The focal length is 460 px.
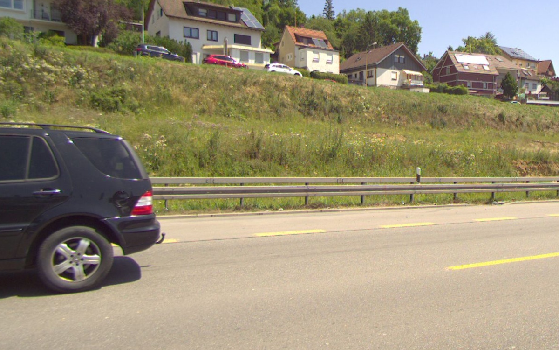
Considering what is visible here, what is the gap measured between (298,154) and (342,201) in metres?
5.09

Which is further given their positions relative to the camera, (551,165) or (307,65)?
(307,65)

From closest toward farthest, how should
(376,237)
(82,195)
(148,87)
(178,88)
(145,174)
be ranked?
(82,195) → (145,174) → (376,237) → (148,87) → (178,88)

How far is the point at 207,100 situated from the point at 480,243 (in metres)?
29.4

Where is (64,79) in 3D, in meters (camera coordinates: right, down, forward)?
(-13.23, -5.76, 30.85)

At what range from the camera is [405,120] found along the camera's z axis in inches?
1773

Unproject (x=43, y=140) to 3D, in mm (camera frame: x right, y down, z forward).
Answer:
(-1146, -165, 2452)

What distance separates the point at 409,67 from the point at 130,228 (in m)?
76.2

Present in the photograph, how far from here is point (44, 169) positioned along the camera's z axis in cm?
240

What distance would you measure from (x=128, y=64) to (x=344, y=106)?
1814cm

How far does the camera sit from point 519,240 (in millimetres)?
8055

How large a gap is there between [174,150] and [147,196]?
2.13 feet

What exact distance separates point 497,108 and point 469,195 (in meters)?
44.5

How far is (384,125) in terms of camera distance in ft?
138

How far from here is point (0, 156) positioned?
7.52ft

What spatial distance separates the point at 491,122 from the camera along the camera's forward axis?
174 feet

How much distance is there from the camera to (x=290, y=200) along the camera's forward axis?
631 inches

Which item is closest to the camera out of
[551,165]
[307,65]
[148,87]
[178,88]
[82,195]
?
[82,195]

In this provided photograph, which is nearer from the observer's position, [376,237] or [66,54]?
[376,237]

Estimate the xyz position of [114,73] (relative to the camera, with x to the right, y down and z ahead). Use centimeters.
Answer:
(-1112, -672, 3325)

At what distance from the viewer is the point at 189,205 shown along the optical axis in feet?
19.5

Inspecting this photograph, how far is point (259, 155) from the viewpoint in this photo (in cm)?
1816

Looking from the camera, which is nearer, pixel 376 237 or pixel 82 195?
pixel 82 195
